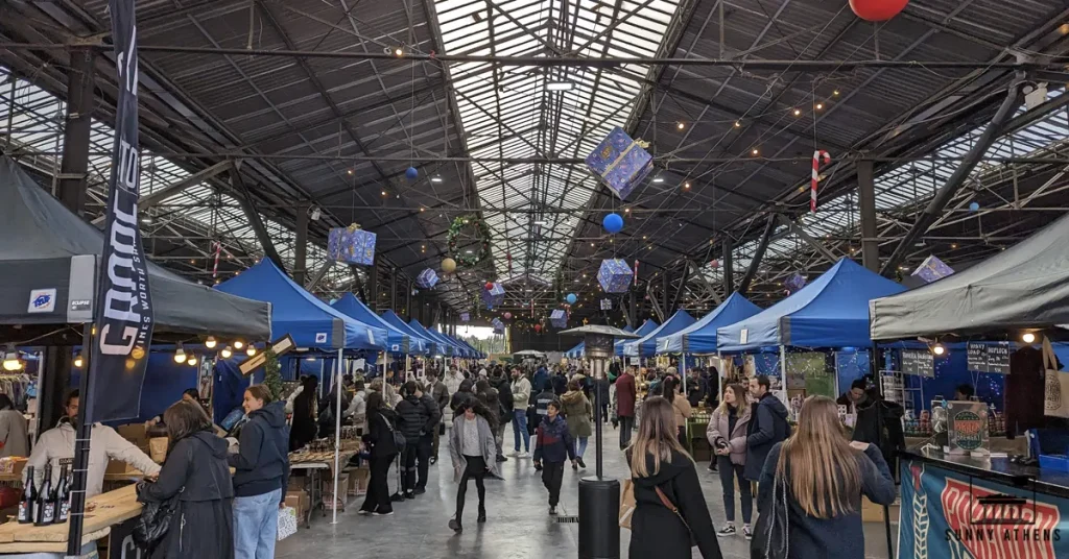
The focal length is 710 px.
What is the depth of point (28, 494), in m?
4.074
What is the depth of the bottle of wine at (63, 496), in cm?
415.6
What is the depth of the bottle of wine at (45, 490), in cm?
402.0
